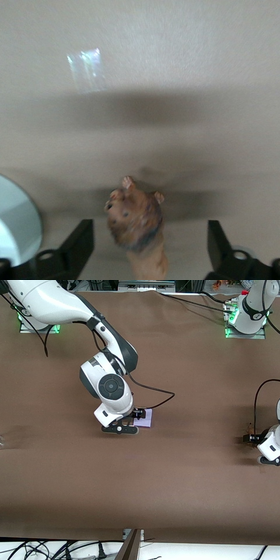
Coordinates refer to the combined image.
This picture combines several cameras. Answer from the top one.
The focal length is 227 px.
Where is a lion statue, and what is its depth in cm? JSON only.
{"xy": [135, 224], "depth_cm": 12.9}
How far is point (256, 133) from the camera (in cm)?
19.1
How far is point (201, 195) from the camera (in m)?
0.205
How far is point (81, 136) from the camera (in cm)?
18.5
